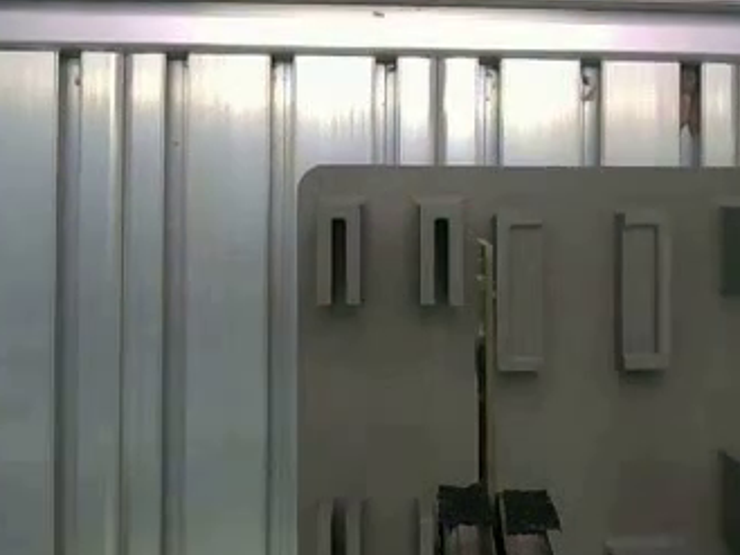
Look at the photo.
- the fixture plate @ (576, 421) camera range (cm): 34
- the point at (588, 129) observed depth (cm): 34
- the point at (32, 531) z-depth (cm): 35
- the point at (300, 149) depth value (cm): 34
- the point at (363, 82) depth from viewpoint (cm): 34
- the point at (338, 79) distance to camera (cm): 34
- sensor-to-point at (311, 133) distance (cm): 34
